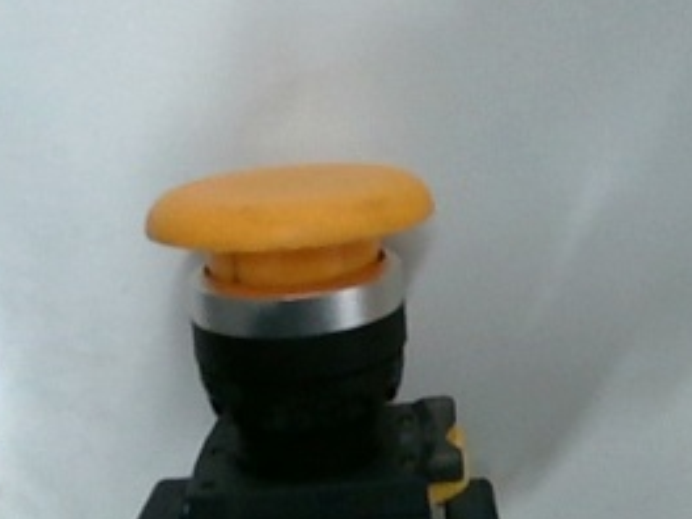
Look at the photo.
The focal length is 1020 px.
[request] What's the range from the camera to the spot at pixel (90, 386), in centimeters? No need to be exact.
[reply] 20
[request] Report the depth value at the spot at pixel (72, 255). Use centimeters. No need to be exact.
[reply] 19
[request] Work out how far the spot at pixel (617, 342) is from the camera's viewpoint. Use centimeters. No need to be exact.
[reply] 19
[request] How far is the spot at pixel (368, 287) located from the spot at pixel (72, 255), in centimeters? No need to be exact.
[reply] 8
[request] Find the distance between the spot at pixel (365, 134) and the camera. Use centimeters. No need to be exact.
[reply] 18
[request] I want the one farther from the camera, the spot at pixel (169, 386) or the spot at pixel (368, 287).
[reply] spot at pixel (169, 386)
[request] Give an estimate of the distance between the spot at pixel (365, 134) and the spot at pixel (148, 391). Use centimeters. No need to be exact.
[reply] 7
